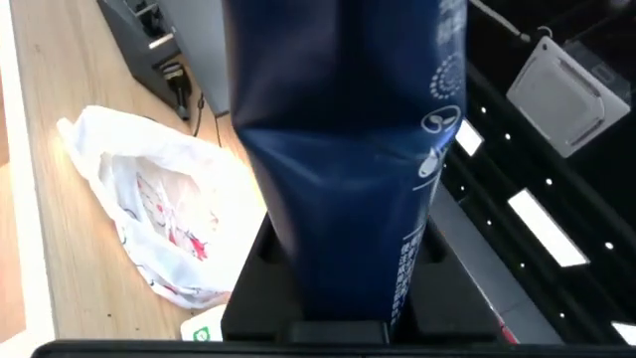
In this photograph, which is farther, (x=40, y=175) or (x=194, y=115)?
(x=194, y=115)

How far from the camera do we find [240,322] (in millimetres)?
69

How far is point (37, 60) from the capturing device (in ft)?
1.350

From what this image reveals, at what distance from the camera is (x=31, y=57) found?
404mm

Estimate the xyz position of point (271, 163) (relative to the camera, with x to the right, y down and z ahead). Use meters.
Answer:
(-0.007, -0.002, 0.052)

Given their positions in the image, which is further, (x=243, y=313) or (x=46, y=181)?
(x=46, y=181)

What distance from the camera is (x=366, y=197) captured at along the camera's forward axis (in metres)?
0.052

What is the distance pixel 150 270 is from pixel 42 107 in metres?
0.226

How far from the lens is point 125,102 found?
0.585m

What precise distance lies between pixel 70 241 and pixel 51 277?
0.144ft

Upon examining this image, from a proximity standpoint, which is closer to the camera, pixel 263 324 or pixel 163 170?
pixel 263 324

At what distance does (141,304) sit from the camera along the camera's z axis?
0.325 meters

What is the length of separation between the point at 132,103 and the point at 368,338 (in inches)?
26.68

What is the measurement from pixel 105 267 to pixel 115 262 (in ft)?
0.049

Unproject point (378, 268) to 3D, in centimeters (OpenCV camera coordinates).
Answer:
(1.1, 1.7, 6.0)

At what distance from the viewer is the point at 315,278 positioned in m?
0.063

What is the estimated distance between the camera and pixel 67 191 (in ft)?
1.043
